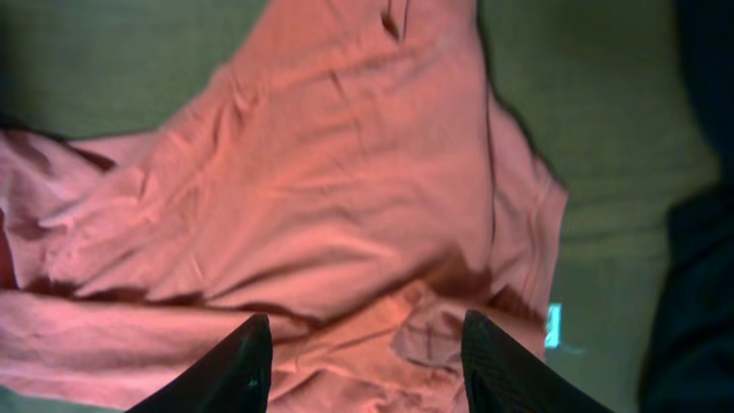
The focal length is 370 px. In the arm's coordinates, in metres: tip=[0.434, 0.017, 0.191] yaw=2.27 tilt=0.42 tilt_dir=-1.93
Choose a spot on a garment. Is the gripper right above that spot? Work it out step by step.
Garment: at (337, 201)
Where the gripper would land: (420, 234)
Offset right in the image ≈ -0.067 m
Offset up in the image ≈ 0.025 m
Image right, in the arm's axes = (cos(yaw), sin(yaw)) = (cos(2.27), sin(2.27)) = (-0.644, 0.765)
Image up, in the arm's axes = (-sin(yaw), cos(yaw)) = (-0.765, -0.644)
Move = offset right × image right + offset up × image up = -0.067 × (-0.644, 0.765) + 0.025 × (-0.765, -0.644) = (0.024, -0.067) m
New position = tip + move = (0.434, 0.017) + (0.024, -0.067) = (0.458, -0.050) m
Distance to move = √(0.024² + (-0.067)²) = 0.071 m
Lined up (within 0.02 m)? 0.071 ≥ 0.02, so no
